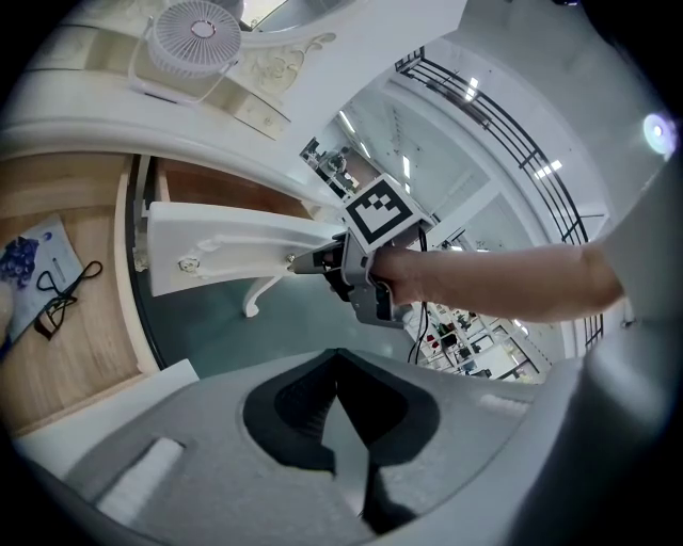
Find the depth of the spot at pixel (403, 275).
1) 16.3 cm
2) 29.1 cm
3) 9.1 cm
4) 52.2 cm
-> 1
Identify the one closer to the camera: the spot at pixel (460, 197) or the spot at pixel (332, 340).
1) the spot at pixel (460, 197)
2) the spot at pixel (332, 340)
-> 2
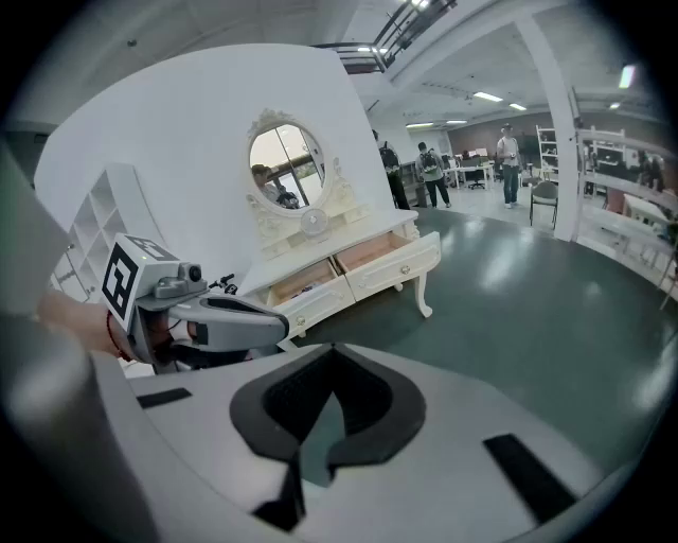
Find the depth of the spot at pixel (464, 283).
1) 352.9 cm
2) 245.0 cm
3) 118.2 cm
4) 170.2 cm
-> 3
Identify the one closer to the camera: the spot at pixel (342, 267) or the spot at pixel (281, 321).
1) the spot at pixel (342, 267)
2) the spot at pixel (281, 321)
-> 2
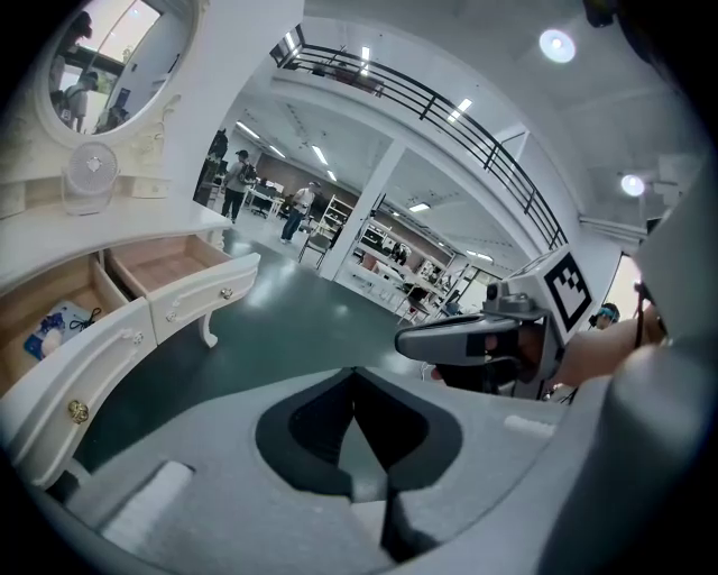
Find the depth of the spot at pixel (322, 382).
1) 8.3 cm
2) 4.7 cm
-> 1
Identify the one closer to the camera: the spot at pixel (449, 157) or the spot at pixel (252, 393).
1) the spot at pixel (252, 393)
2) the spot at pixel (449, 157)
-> 1
